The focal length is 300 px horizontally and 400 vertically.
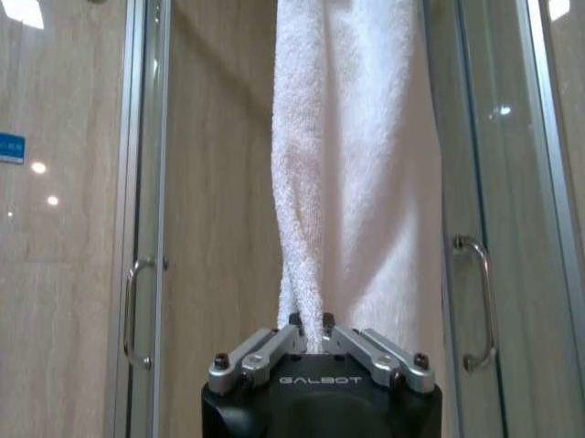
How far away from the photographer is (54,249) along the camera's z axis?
842 millimetres

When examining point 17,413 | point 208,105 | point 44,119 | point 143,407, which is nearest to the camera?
point 143,407

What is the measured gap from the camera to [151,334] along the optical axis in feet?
1.835

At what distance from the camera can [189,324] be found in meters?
1.003

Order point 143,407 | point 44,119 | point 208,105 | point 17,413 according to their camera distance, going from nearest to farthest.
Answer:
point 143,407
point 17,413
point 44,119
point 208,105

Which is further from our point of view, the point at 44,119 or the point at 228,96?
the point at 228,96

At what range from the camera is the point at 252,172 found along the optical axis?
1.209 meters

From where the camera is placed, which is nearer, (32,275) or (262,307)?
(32,275)

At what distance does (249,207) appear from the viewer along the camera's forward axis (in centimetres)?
118.1

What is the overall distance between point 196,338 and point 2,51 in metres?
0.844

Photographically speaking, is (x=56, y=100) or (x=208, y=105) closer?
(x=56, y=100)

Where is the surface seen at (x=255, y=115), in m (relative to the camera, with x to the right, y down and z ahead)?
(-0.169, -0.342, 1.236)

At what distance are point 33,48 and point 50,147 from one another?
0.228 metres

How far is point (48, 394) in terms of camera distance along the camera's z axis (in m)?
0.793

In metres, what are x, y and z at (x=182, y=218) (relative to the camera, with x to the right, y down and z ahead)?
(-0.394, -0.016, 1.026)

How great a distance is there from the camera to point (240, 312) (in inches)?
43.66

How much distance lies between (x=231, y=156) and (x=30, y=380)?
0.780 m

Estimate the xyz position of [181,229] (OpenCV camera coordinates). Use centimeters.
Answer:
(-39.5, 1.3, 101.9)

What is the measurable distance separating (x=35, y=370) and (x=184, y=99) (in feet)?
2.467

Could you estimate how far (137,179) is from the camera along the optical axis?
2.069 ft

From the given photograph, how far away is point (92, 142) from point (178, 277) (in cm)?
41.6

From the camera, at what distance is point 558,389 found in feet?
1.803

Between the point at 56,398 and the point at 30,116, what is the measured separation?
607 millimetres
